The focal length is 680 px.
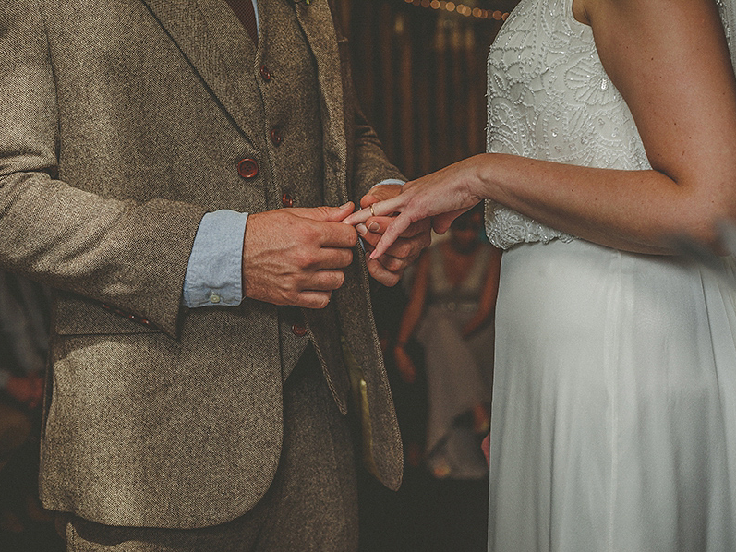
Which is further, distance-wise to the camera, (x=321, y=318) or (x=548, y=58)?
(x=321, y=318)

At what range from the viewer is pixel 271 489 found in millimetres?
1334

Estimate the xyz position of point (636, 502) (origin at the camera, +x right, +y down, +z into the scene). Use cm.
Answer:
(42, 36, 106)

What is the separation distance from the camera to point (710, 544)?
109 cm

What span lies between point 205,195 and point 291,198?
0.16 meters

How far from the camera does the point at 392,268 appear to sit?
138 cm

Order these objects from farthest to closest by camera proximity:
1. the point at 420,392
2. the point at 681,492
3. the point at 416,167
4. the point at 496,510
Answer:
the point at 416,167
the point at 420,392
the point at 496,510
the point at 681,492

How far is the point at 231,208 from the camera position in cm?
126

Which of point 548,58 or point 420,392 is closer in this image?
point 548,58

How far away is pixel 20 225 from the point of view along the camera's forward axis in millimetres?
1092

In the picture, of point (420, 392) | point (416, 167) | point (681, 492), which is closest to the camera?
point (681, 492)

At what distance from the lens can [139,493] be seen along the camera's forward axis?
1.18 metres

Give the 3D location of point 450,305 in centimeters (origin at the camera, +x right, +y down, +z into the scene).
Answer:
(55, 19, 447)

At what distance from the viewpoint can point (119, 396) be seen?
118 centimetres

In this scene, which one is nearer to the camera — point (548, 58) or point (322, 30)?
point (548, 58)

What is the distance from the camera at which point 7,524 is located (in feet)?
10.7

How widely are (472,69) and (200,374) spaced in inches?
181

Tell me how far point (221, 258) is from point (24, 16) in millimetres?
512

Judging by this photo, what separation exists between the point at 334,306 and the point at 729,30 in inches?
34.8

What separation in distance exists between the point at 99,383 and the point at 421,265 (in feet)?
11.0

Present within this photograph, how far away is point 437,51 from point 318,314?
4.28 metres

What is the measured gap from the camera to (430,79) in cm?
523

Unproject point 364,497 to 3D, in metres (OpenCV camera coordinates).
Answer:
(-0.02, 1.32, 4.03)
